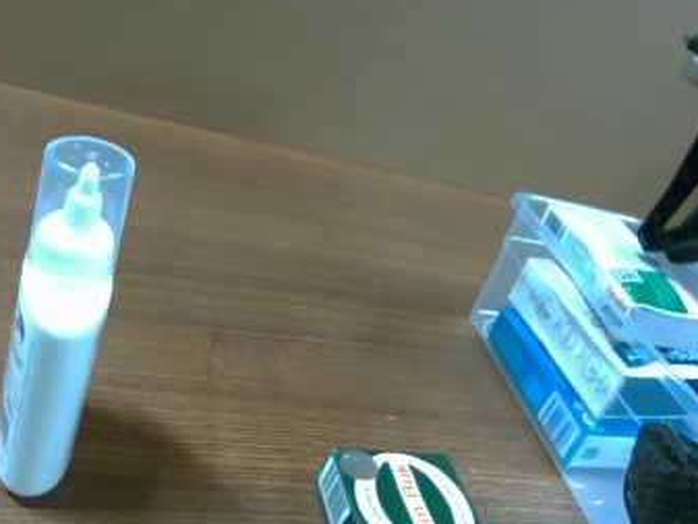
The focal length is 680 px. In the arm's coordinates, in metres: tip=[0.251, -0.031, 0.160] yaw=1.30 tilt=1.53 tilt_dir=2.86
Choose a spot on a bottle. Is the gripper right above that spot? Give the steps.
Bottle: at (65, 293)
Where the gripper would land: below the image
Error right in the image ≈ -0.059 m
Error up in the image ≈ 0.112 m
Image right, in the arm's axes = (cos(yaw), sin(yaw)) = (cos(1.30), sin(1.30)) = (0.267, 0.964)
Image up, in the arm's axes = (-sin(yaw), cos(yaw)) = (-0.964, 0.267)
Move = error right × image right + error up × image up = -0.059 × (0.267, 0.964) + 0.112 × (-0.964, 0.267) = (-0.124, -0.027) m
New position = tip + move = (0.251, -0.031) + (-0.124, -0.027) = (0.127, -0.058) m
Distance to move = √((-0.124)² + (-0.027)²) = 0.127 m
Lined up (within 0.02 m)? 0.127 ≥ 0.02, so no
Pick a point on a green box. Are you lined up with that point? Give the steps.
Green box: at (400, 516)
Where the gripper would land: below the image
Error right in the image ≈ 0.090 m
Error up in the image ≈ 0.120 m
Image right, in the arm's axes = (cos(yaw), sin(yaw)) = (cos(1.30), sin(1.30)) = (0.267, 0.964)
Image up, in the arm's axes = (-sin(yaw), cos(yaw)) = (-0.964, 0.267)
Move = error right × image right + error up × image up = 0.090 × (0.267, 0.964) + 0.120 × (-0.964, 0.267) = (-0.092, 0.119) m
New position = tip + move = (0.251, -0.031) + (-0.092, 0.119) = (0.159, 0.088) m
Distance to move = √((-0.092)² + 0.119²) = 0.150 m
Lined up (within 0.02 m)? 0.150 ≥ 0.02, so no
